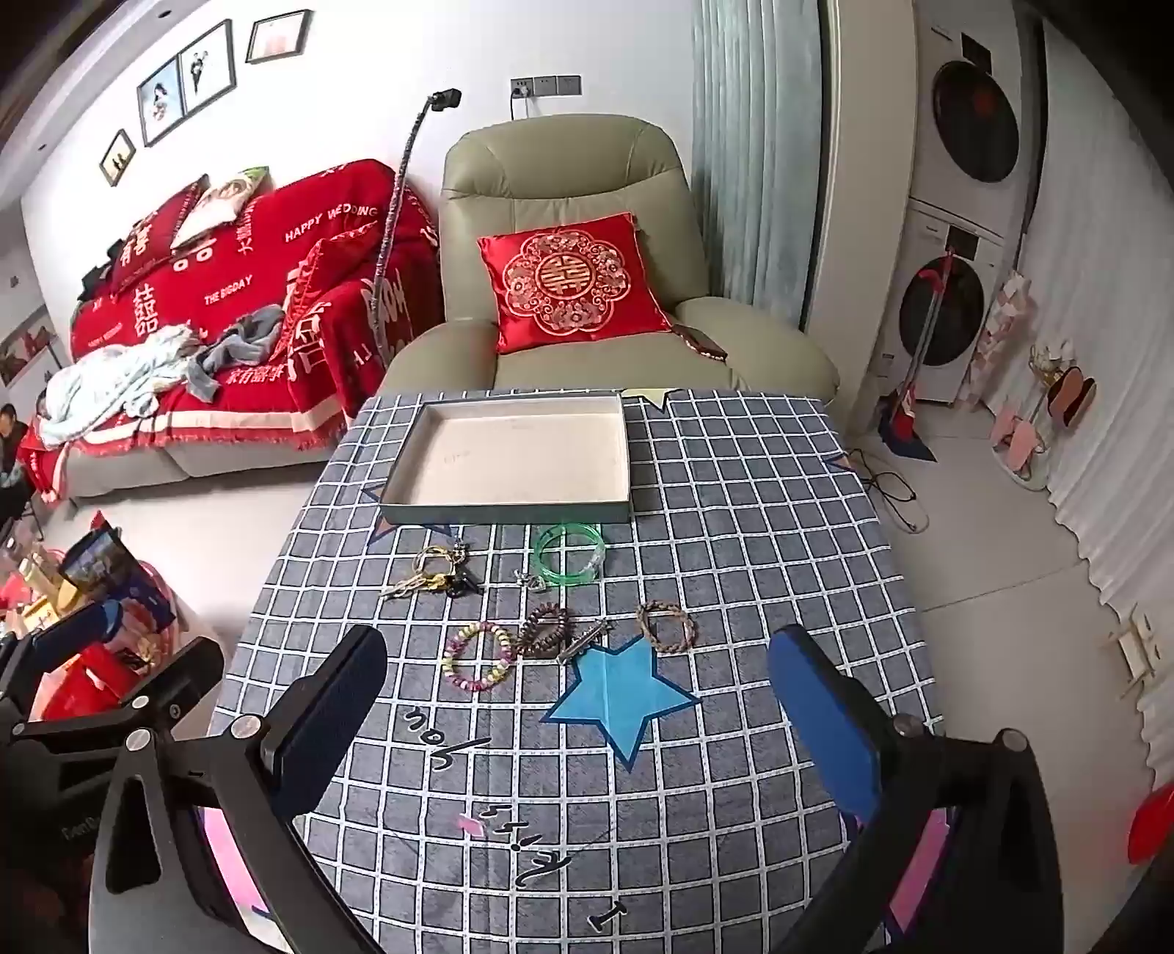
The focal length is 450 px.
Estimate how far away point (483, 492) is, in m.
0.539
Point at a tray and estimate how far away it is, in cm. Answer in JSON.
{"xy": [514, 507], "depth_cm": 48.5}
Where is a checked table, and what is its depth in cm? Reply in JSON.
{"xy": [734, 514], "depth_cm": 49.8}
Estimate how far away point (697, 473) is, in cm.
54.7
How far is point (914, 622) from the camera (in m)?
0.374
